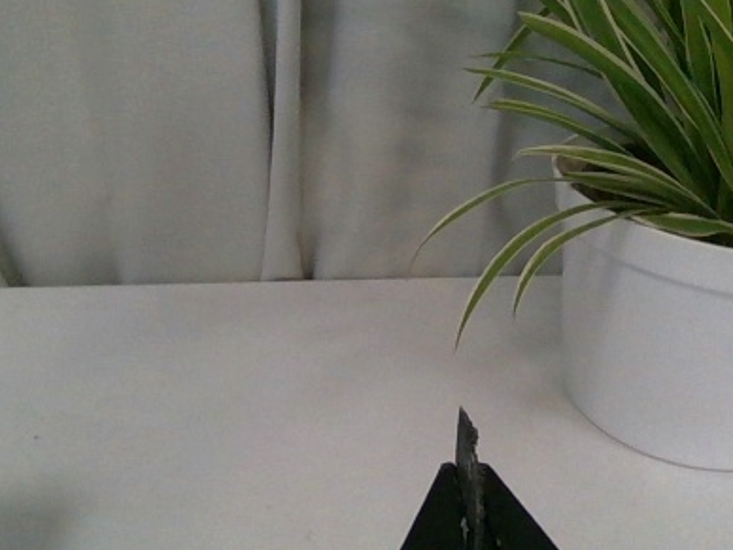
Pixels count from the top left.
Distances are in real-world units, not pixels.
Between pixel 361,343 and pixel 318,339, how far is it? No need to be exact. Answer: My estimate is 1 inch.
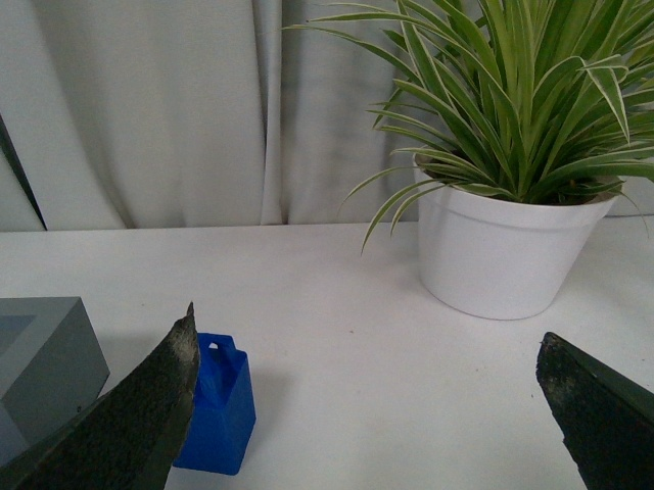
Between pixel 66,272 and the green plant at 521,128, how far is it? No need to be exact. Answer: My estimate is 19 inches.
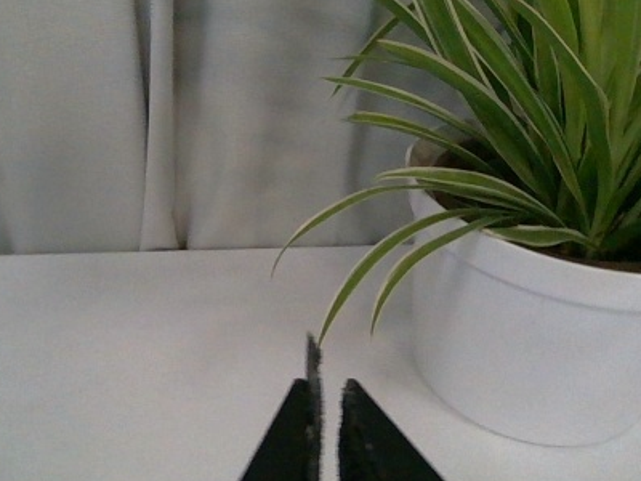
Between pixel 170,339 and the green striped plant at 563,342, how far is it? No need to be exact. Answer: My estimate is 9 inches.
